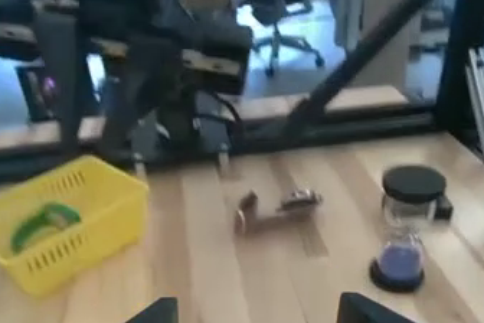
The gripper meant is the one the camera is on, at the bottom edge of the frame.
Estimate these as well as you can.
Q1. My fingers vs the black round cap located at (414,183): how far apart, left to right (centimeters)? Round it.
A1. right: 13 centimeters

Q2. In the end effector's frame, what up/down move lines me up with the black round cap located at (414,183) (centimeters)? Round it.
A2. down: 3 centimeters

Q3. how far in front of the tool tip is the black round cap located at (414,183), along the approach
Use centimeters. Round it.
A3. 24 centimeters

